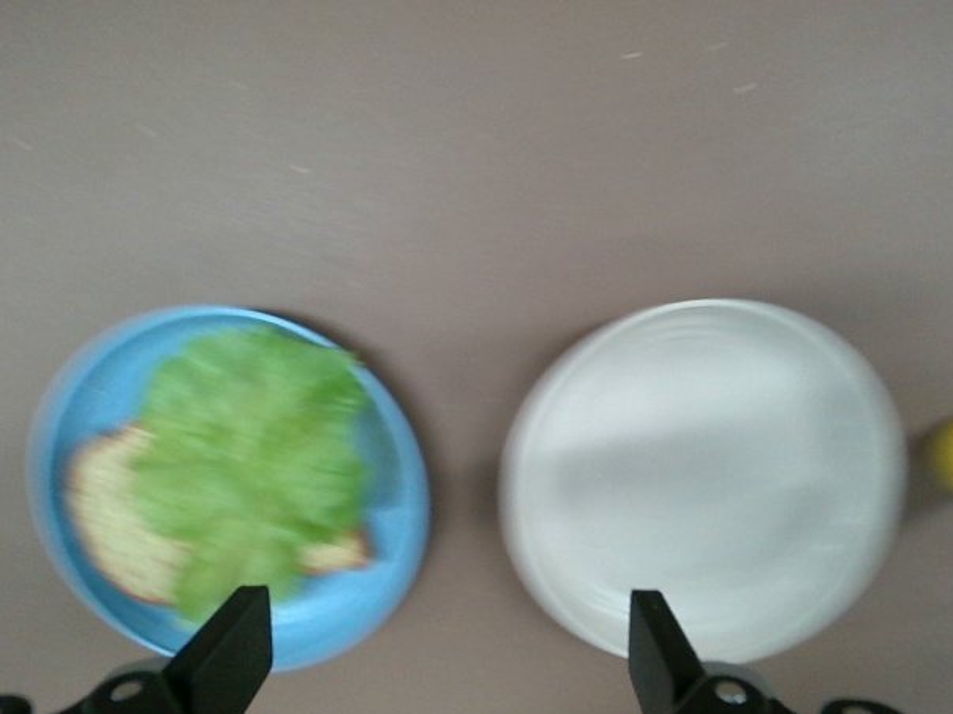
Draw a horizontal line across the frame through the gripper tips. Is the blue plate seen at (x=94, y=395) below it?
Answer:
No.
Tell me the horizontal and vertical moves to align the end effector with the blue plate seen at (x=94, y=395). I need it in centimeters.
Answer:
Left: 20.6 cm and up: 3.3 cm.
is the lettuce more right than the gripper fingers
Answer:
No.
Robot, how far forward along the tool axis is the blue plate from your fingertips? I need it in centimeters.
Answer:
17.1 cm.
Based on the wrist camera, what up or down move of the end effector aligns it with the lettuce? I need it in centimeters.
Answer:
Up: 0.1 cm.
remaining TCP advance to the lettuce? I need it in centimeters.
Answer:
13.1 cm.
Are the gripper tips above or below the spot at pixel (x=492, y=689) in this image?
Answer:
Above.
